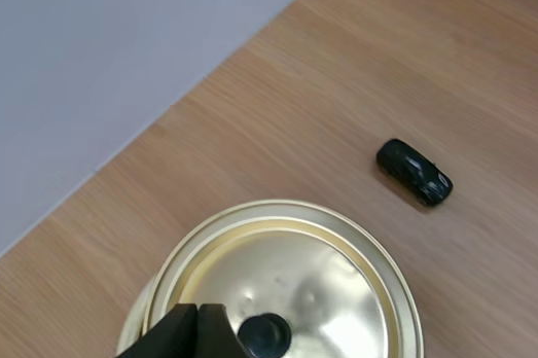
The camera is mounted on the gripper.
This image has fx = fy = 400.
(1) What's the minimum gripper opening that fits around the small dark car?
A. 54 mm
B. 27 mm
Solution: B. 27 mm
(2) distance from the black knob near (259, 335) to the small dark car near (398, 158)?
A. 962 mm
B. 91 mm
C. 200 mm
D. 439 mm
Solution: C. 200 mm
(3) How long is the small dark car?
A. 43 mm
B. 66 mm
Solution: B. 66 mm
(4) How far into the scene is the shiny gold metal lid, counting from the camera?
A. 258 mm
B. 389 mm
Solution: A. 258 mm
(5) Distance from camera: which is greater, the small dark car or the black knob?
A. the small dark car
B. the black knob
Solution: A. the small dark car
